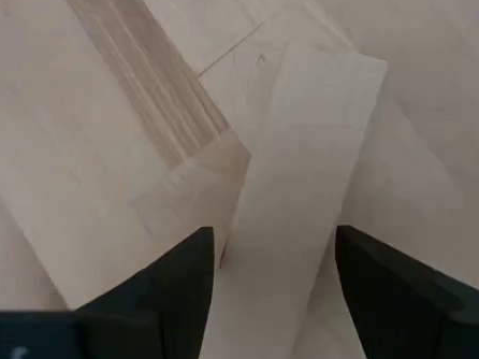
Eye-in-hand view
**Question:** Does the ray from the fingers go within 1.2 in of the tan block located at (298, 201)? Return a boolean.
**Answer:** True

